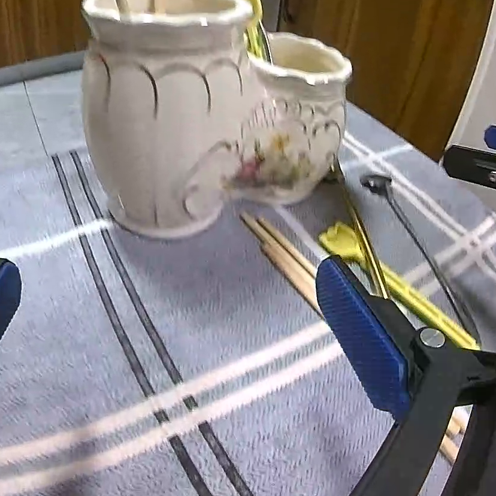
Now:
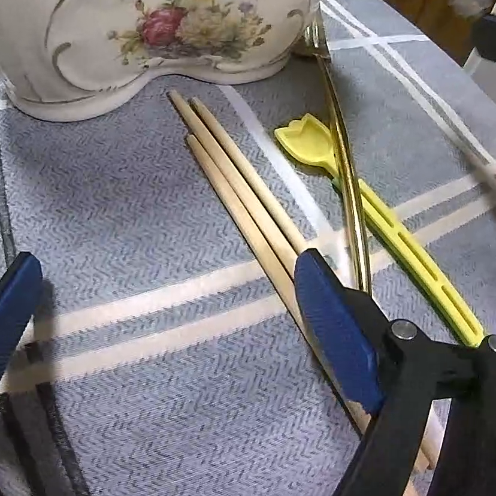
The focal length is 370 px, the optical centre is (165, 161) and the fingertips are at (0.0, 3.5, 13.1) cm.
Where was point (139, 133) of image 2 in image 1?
[228, 245]
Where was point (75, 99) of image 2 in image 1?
[185, 223]
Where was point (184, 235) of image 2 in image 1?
[275, 312]
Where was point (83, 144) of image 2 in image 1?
[190, 255]
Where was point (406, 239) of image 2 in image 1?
[414, 295]
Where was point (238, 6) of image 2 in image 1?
[297, 154]
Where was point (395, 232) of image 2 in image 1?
[406, 292]
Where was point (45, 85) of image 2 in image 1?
[168, 214]
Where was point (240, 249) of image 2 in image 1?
[312, 316]
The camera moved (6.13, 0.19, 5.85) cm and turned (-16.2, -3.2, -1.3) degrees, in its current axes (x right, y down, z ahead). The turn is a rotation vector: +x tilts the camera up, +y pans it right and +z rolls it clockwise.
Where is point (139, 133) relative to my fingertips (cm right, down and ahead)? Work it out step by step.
Match in image 1: (228, 245)
Lens distortion: small
With the camera's turn undone = (228, 245) rotated by (16.2, 3.2, 1.3) degrees = (247, 141)
Disparity in x = 247 - 139 = 108 px
Pixels from centre = 247 - 165 = 82 px
Depth = (focal length × move right - pixels from centre × move ahead) / disparity = (370 × 6.13 - 82 × 5.85) / 108 = (2268.1 - 479.7) / 108 = 1788.4 / 108 = 16.6 cm
Right of the camera = (x - centre x) × depth / focal length = (139 - 165) × 16.6 / 370 = -1.2 cm
Down from the camera = (y - centre y) × depth / focal length = (133 - 161) × 16.6 / 370 = -1.3 cm
From the fingertips = (right, down, depth) - fingertips = (-1.2, -1.3, 16.6) - (0.0, 3.5, 13.1) = (-1.2, -4.8, 3.5) cm
Is that point where the fingertips would close? no
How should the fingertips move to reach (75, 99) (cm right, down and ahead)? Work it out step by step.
Match in image 1: (185, 223)
Lens distortion: small
With the camera's turn undone = (185, 223) rotated by (16.2, 3.2, 1.3) degrees = (206, 118)
Disparity in x = 206 - 75 = 131 px
Pixels from centre = 206 - 165 = 41 px
Depth = (focal length × move right - pixels from centre × move ahead) / disparity = (370 × 6.13 - 41 × 5.85) / 131 = (2268.1 - 239.85) / 131 = 2028.25 / 131 = 15.5 cm
Right of the camera ≈ -3.9 cm
Down from the camera ≈ -2.7 cm
From the fingertips = (right, down, depth) - fingertips = (-3.9, -2.7, 15.5) - (0.0, 3.5, 13.1) = (-3.9, -6.2, 2.4) cm
Is that point where the fingertips would close? no
